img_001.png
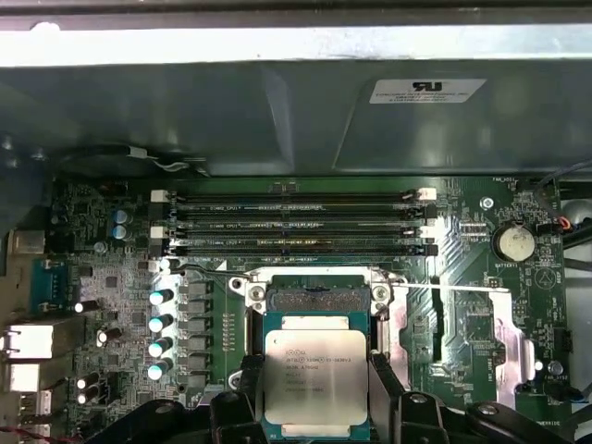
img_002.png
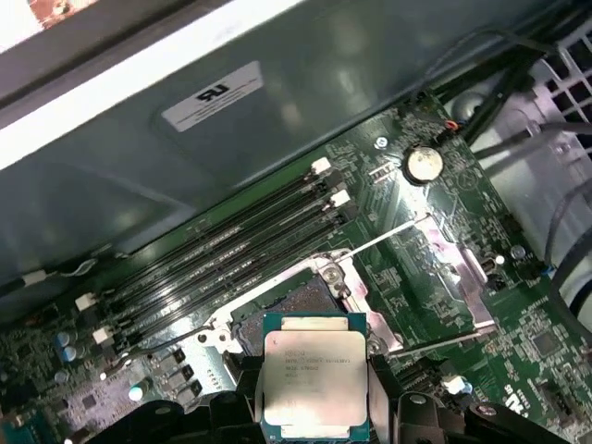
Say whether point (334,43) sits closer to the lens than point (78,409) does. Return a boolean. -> true
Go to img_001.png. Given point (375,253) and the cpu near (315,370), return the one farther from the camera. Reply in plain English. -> Point (375,253) is deeper.
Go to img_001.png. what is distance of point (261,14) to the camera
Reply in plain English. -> It's 2.7 inches away.
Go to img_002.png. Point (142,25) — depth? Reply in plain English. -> 2.6 inches, roughly.
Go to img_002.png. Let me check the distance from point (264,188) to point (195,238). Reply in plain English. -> That's roughly 1.9 inches.
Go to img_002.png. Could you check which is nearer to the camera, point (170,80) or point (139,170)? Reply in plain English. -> Point (170,80) is nearer the lens.
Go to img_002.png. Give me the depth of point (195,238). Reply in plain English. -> 8.3 inches or so.
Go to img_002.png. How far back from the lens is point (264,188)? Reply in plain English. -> It's roughly 8.4 inches from the lens.
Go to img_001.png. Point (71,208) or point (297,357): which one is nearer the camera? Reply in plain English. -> Point (297,357) is closest.
